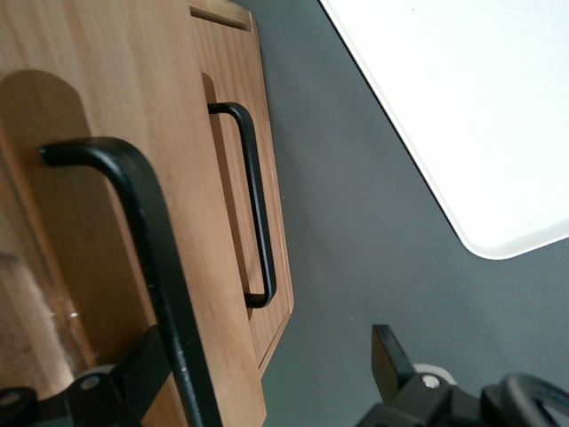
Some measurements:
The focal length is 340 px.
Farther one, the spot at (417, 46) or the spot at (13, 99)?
spot at (417, 46)
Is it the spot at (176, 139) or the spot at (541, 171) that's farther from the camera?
spot at (541, 171)
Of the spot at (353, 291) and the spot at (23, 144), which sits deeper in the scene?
spot at (353, 291)
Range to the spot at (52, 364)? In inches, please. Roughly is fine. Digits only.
5
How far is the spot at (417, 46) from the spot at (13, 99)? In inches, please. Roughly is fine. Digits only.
12
